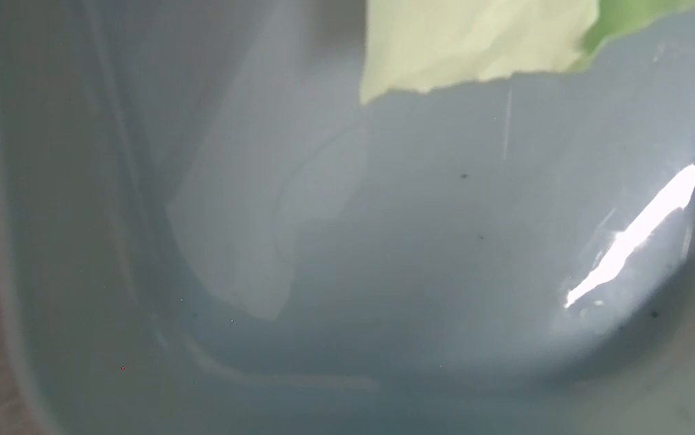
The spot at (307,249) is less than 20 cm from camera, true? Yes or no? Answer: yes
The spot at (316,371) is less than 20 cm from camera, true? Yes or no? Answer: yes
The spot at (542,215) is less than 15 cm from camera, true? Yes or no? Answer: yes
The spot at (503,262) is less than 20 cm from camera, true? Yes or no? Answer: yes
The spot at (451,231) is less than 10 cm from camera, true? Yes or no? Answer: yes
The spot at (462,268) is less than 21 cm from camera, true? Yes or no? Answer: yes
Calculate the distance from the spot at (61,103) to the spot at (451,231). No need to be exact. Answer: 7 cm
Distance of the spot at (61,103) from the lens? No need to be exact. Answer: 9 cm
